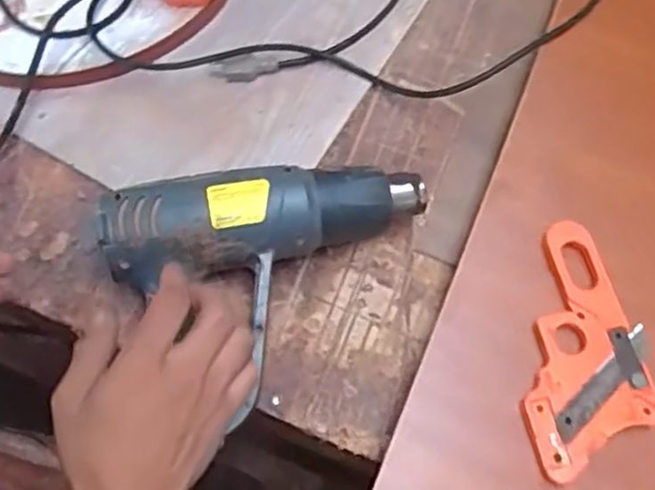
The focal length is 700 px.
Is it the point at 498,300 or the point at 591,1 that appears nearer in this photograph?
the point at 498,300

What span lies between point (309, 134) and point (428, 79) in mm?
137

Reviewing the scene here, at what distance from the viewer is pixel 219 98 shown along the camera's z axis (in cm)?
64.6

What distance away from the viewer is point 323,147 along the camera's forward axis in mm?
622

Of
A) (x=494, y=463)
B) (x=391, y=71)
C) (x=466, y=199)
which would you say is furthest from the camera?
(x=391, y=71)

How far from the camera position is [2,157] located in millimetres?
604

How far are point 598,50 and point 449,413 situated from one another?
1.203 feet

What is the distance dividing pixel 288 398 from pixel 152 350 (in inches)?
6.53

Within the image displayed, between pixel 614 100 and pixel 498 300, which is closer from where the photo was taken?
pixel 498 300

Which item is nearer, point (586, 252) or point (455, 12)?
point (586, 252)

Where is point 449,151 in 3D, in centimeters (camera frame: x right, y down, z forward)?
(11.0, -8.5, 62.6)

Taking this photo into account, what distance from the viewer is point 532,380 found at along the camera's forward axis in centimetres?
49.7

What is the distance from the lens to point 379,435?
53.9 centimetres

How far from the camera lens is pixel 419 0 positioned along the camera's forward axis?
69.2 centimetres

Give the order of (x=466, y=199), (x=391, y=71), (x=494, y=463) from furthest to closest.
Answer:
(x=391, y=71)
(x=466, y=199)
(x=494, y=463)

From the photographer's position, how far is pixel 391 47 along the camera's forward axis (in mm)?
668

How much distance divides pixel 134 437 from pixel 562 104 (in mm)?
452

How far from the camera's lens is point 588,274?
1.732ft

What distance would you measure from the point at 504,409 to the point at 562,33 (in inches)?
13.85

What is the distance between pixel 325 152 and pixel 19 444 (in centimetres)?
34.7

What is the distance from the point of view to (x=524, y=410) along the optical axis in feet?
1.605

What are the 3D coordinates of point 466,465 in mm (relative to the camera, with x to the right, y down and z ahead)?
(93, 147, 481)

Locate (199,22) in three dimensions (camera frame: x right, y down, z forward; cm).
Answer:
(-12.6, -21.8, 66.4)
